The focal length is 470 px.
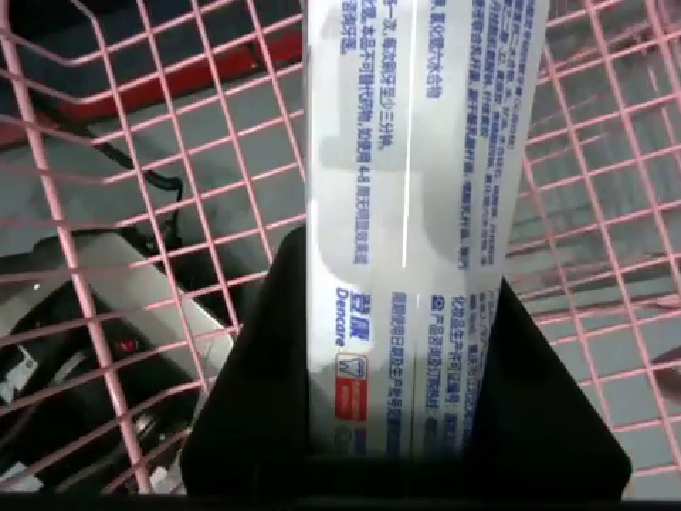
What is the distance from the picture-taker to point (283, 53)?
76.1 centimetres

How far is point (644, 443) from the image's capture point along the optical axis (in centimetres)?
75.4

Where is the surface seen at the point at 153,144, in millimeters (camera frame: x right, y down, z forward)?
(-373, -220, 916)

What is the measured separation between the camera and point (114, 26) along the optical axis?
0.79m

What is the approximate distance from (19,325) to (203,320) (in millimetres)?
323

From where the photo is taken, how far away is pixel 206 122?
2.902 feet

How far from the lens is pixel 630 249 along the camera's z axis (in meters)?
0.74

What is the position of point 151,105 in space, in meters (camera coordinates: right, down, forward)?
(-0.373, -0.291, 0.902)

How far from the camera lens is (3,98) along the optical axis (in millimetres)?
841

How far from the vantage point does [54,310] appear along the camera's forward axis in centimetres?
74.9

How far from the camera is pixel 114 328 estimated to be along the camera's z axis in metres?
0.70

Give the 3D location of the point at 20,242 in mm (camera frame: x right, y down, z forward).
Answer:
(-679, -28, 971)

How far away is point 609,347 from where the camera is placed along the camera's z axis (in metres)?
0.75
